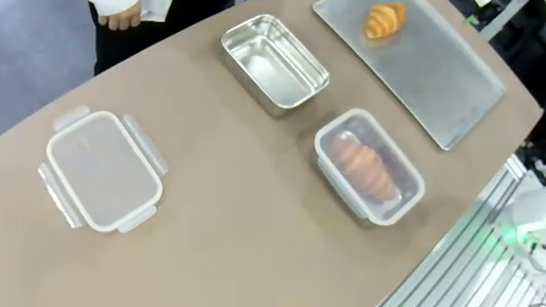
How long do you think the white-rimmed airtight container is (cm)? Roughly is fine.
~20 centimeters.
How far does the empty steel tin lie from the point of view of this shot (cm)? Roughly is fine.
~80 centimeters.
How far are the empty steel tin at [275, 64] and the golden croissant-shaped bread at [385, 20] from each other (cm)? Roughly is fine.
~27 centimeters.
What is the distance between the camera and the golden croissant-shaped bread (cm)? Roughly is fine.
~86 centimeters.
